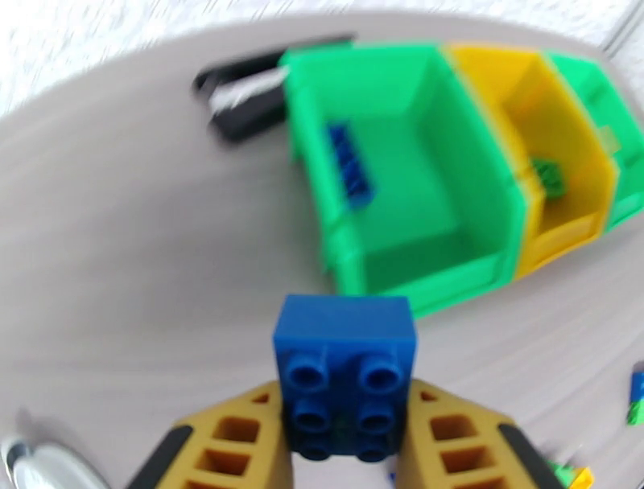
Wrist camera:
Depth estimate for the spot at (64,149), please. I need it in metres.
0.244 metres
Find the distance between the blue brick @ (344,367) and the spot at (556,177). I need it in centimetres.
28.2 centimetres
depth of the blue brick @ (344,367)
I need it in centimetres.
6.7 centimetres
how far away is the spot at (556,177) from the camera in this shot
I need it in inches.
9.9 inches
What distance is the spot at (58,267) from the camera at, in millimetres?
208 millimetres
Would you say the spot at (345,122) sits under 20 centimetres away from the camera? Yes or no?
no
